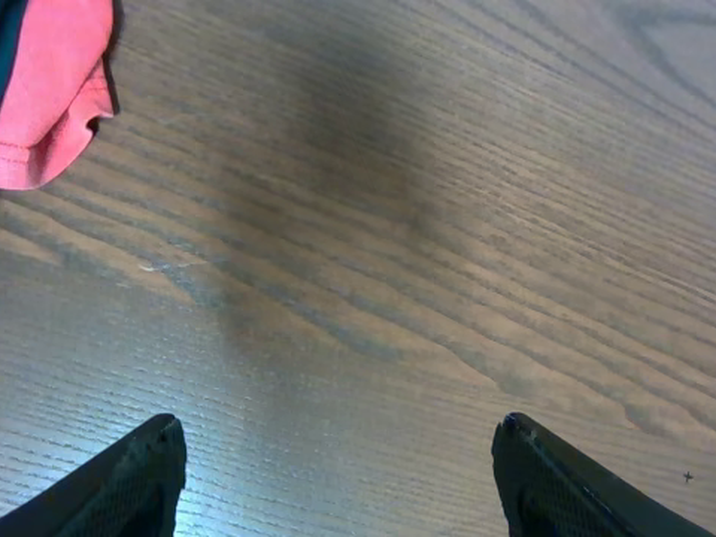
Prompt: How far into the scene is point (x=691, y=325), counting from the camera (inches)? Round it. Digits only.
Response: 12

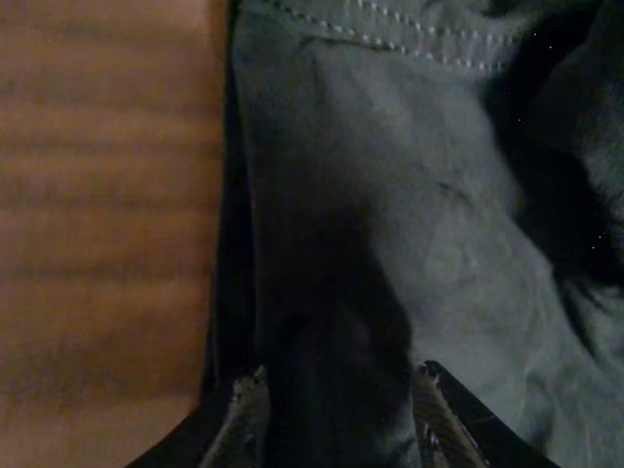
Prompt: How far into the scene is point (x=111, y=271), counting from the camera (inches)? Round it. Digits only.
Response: 3

